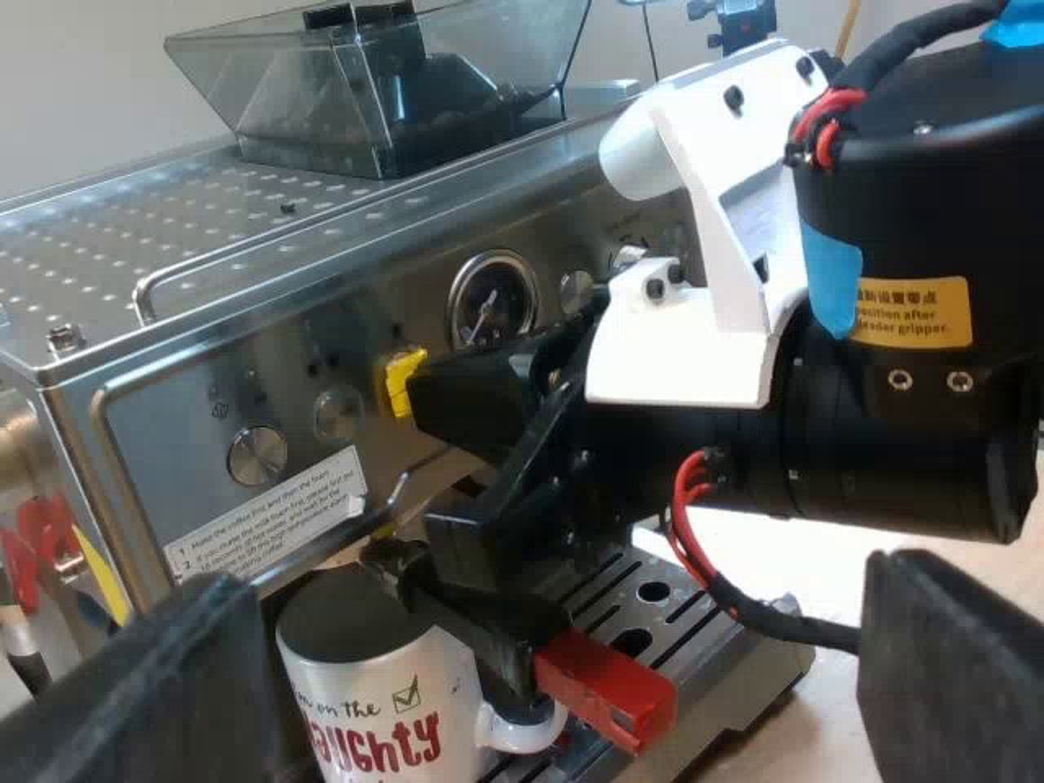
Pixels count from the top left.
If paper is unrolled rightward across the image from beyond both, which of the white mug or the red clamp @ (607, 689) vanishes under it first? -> the white mug
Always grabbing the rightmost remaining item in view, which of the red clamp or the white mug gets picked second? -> the white mug
